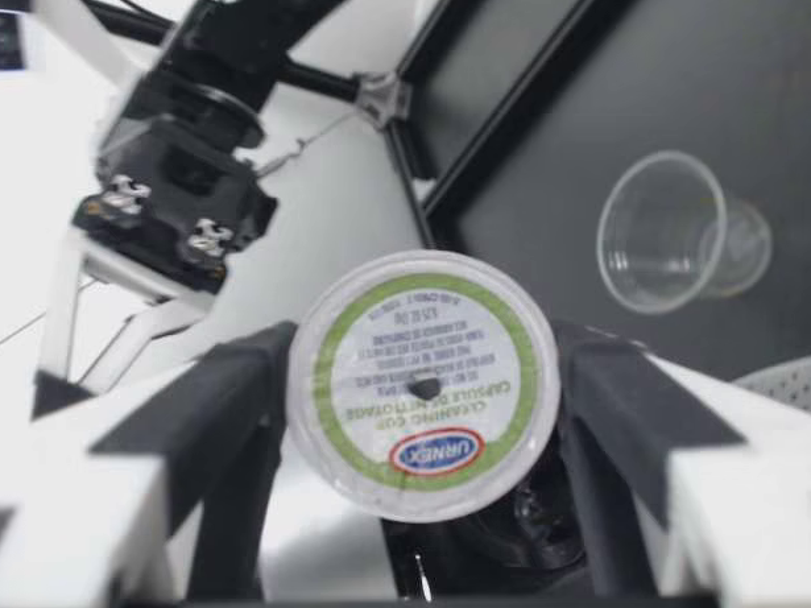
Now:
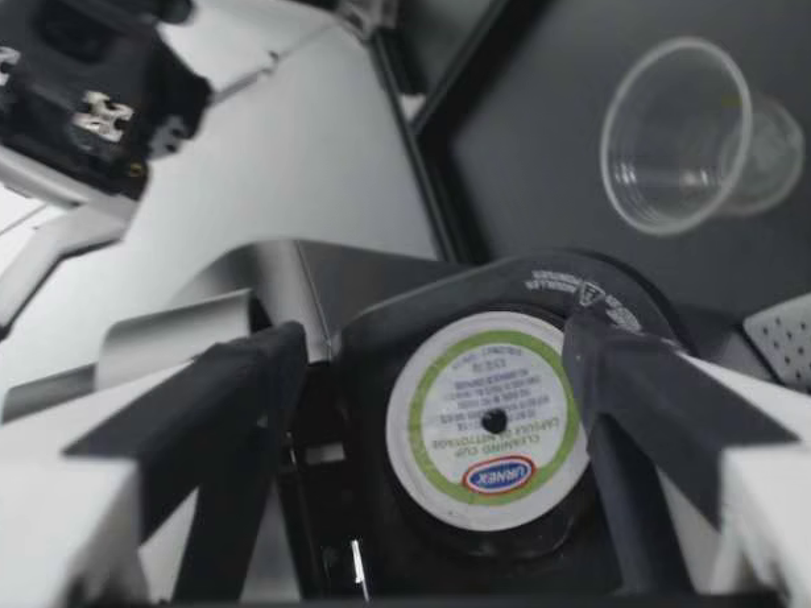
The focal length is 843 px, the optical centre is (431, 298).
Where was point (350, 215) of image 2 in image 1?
hidden
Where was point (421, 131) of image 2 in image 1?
[431, 213]
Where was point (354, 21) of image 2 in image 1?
[371, 112]
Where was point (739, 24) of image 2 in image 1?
[715, 135]
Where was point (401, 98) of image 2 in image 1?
[413, 182]
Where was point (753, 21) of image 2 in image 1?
[727, 133]
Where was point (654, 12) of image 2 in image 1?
[642, 120]
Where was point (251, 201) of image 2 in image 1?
[279, 275]
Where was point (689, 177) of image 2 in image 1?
[673, 264]
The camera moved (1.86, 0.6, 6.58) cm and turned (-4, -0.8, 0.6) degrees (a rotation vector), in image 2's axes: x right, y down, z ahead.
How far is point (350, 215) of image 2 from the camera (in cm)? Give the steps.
In image 1: hidden, so can't triangulate
Estimated depth: about 68.8 cm
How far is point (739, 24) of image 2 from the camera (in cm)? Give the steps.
In image 1: (715, 135)
Lens distortion: small
With the camera's turn undone = (715, 135) rotated by (4, 0.8, -0.6) degrees = (731, 69)
Shift in y = 69 - 24 = 45 px
Pixels from centre = 69 - 298 = -229 px
Depth = (focal length * move down - pixels from centre * move ahead) / shift = (843 * 0.6 - (-229) * 6.58) / 45 = (505.8 - (-1506.82)) / 45 = 2012.62 / 45 = 44.7 cm
